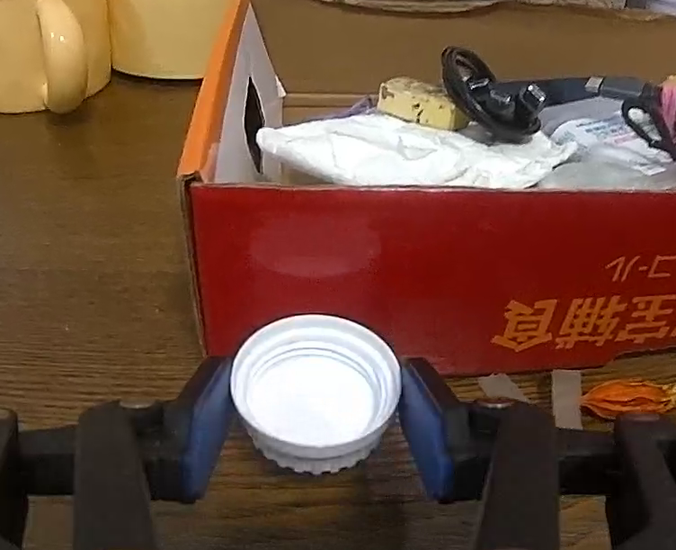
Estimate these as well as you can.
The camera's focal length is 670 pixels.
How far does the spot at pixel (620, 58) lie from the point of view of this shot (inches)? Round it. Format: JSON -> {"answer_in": 15}
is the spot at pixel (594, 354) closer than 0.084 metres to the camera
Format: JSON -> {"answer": false}
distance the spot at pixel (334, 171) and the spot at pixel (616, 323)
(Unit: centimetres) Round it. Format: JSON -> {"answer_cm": 10}
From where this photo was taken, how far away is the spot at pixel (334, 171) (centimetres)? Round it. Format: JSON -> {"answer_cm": 20}
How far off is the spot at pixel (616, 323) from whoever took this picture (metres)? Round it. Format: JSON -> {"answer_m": 0.20}
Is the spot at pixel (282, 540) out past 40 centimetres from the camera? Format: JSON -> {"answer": false}
